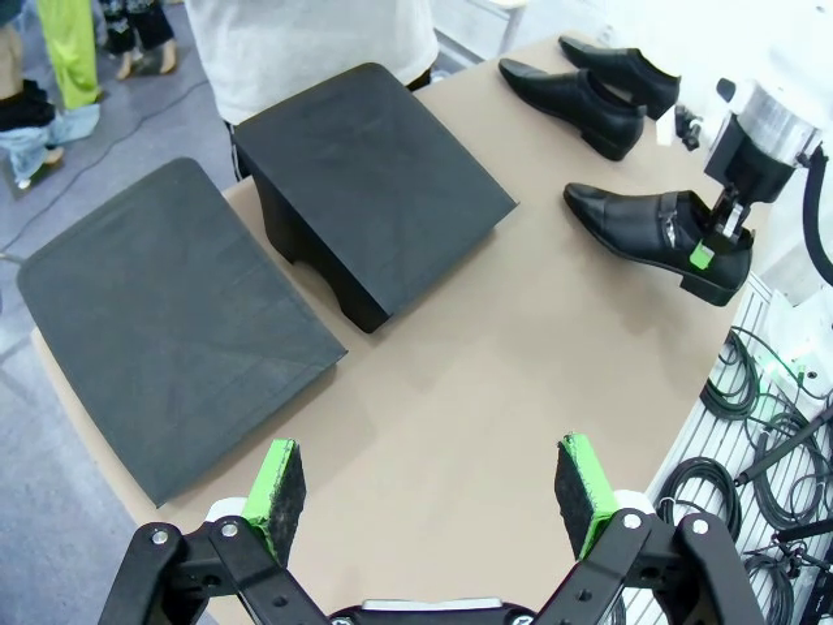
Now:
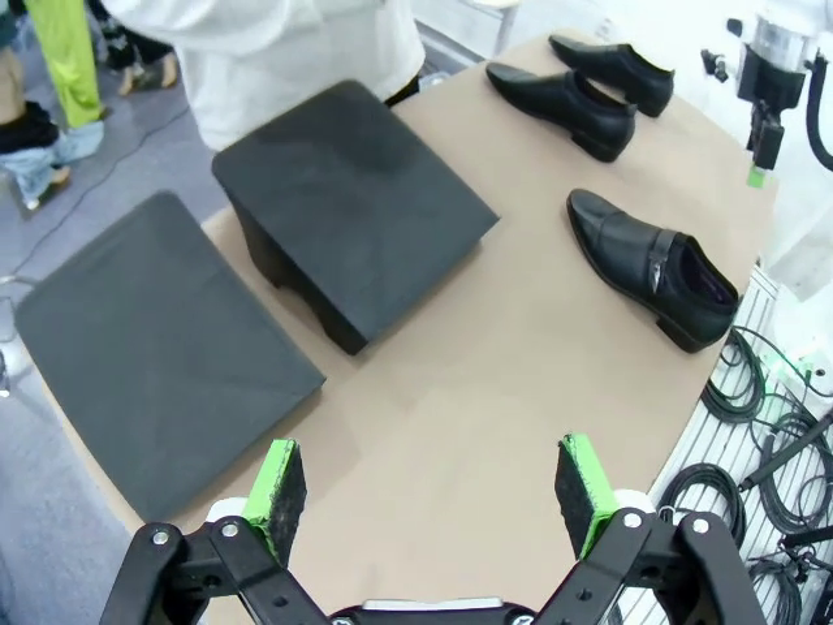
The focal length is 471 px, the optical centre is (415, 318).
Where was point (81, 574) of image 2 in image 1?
[61, 562]
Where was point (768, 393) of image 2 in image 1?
[762, 393]
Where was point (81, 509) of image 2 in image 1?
[63, 495]
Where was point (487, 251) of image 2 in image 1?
[501, 238]
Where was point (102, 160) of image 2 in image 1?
[96, 143]
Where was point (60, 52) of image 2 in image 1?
[61, 32]
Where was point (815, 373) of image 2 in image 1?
[807, 375]
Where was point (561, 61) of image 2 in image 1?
[570, 62]
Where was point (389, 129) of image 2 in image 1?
[411, 111]
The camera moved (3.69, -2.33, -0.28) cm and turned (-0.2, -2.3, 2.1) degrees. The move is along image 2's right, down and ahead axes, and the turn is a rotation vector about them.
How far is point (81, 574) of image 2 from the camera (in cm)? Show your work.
Match in image 1: (61, 562)
Lens distortion: too large to triangulate
Depth by eye: about 101.4 cm
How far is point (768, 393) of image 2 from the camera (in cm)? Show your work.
Match in image 1: (762, 393)
Lens distortion: too large to triangulate
Depth by eye: about 68.5 cm
